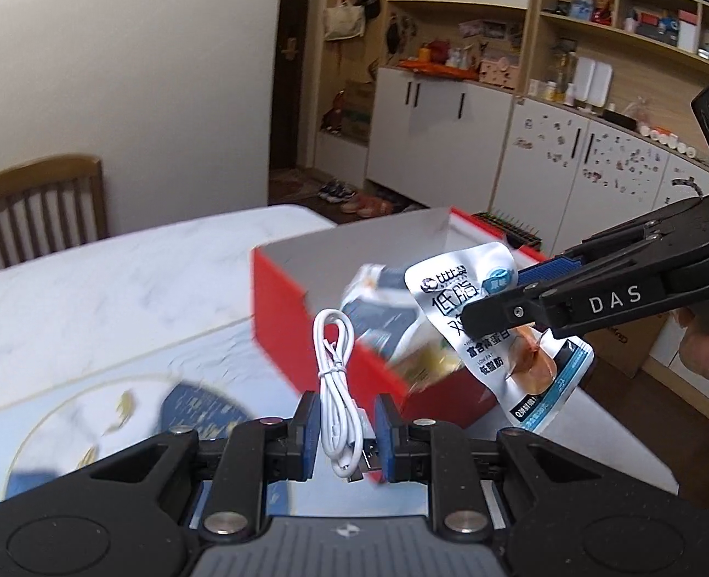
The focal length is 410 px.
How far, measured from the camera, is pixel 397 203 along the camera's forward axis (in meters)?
2.764

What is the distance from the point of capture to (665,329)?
4.906 feet

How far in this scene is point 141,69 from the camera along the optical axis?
0.958 m

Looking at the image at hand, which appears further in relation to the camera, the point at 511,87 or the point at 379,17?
the point at 379,17

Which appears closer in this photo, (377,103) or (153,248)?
(153,248)

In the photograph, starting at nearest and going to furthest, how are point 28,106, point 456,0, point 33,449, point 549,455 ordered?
point 549,455
point 33,449
point 28,106
point 456,0

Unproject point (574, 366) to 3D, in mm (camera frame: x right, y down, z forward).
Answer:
(125, 43, 207)

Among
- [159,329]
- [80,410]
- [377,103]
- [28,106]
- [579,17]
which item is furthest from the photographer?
[377,103]

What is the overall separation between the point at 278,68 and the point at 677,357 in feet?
10.413

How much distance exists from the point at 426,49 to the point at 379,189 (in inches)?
41.07

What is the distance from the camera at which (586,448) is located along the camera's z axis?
33.7 centimetres

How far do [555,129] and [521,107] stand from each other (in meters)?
0.217

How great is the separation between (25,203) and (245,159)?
76.3 cm

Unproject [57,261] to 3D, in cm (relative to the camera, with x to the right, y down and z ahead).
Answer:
(-44.9, -4.6, 50.5)

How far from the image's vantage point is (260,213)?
707mm

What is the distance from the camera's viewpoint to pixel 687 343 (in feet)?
0.489

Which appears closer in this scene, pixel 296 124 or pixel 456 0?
pixel 456 0

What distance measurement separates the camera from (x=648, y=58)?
1386 mm

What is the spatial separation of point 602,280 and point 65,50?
1.271 metres

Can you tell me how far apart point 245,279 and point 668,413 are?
188.8 centimetres

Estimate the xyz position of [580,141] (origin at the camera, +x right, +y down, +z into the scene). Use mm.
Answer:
(1048, -689, 1614)

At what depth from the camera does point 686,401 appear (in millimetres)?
1461

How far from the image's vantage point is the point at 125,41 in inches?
34.75
